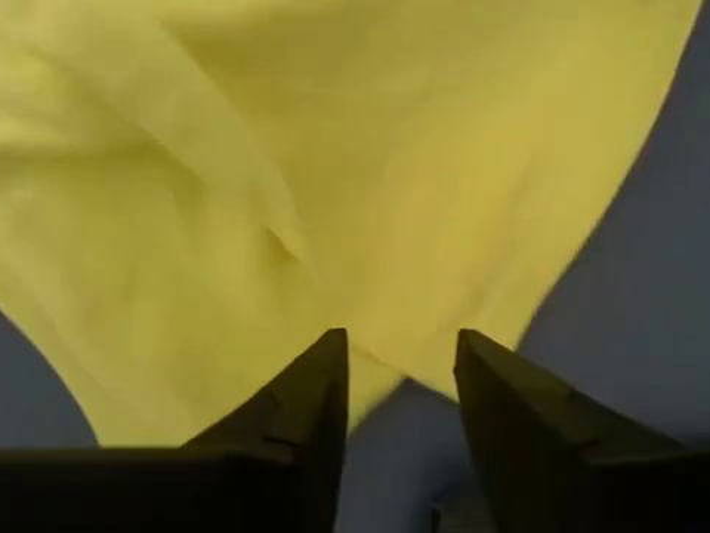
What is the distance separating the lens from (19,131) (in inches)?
5.58

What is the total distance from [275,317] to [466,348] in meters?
0.075

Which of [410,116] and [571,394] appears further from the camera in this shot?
[410,116]

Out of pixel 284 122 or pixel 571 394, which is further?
pixel 284 122

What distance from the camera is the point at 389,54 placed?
0.159 meters

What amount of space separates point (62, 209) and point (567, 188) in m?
0.165

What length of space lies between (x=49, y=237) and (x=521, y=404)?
0.143 meters

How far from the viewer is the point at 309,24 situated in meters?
0.152

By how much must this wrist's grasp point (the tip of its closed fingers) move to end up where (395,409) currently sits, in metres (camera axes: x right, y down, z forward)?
(0.000, 0.028, 0.050)

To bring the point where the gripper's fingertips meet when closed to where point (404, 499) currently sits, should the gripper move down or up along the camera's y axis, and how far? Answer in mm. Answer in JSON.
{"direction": "down", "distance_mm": 57}

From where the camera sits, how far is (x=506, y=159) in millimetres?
164

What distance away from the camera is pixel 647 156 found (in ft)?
0.572

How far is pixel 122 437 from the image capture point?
5.81 inches

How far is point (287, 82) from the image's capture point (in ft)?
0.516

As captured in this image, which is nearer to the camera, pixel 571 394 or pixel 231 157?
pixel 571 394

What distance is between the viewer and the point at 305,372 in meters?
0.082

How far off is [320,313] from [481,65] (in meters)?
0.100

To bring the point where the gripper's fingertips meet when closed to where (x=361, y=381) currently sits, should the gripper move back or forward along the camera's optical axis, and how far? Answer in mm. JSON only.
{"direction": "forward", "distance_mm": 48}

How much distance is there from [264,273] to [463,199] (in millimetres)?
71

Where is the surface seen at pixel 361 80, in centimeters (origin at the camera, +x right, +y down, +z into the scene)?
(0.2, -6.1, 15.9)

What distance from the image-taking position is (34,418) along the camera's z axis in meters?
0.146

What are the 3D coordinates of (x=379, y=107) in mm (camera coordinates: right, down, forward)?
(8, -53, 160)

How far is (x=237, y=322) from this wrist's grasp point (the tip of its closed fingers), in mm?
67

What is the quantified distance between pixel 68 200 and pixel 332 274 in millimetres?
84

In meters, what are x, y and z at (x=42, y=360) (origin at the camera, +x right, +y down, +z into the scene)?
(-0.095, 0.029, 0.147)
